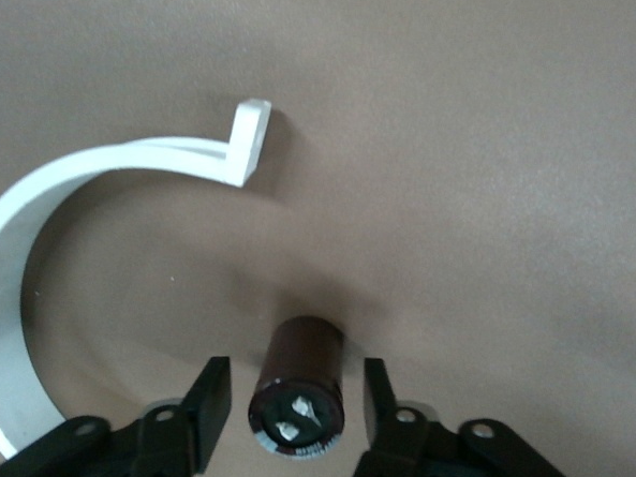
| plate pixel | Plate not visible |
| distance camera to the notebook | No notebook in view |
